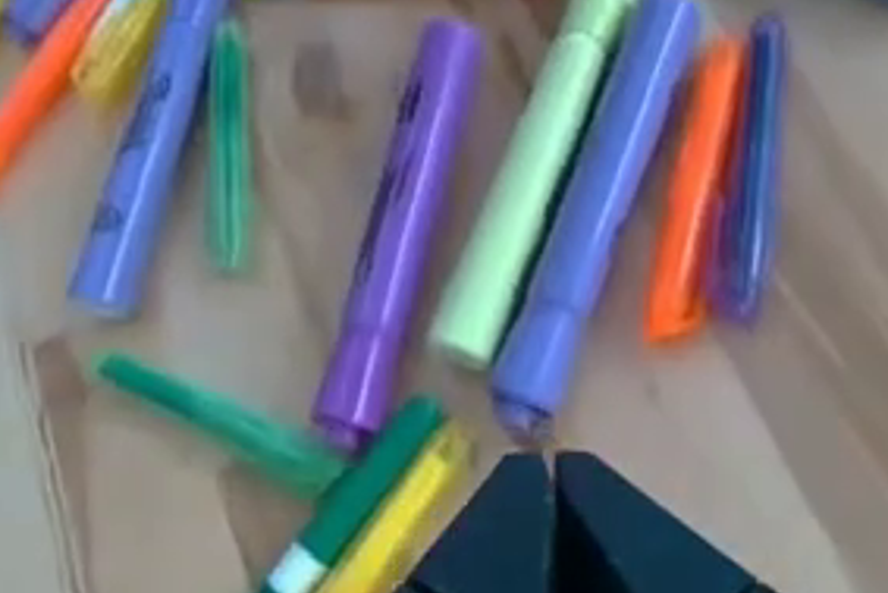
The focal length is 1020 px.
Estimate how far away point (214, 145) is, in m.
0.299
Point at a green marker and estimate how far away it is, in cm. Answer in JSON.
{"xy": [487, 280], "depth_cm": 25.3}
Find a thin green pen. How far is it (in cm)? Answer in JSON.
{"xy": [230, 101], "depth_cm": 30.7}
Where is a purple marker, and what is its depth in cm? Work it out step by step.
Location: (437, 95)
Endpoints: (339, 448), (459, 22)
Size in the image = √((459 − 339)² + (448 − 22)²) = 443 px
Actual size ≈ 12.2 cm
Distance from the camera = focal length × actual size / size in the image = 1020 × 12.2 / 443 = 28.1 cm
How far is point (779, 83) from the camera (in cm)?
26.1
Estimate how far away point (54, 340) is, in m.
0.301
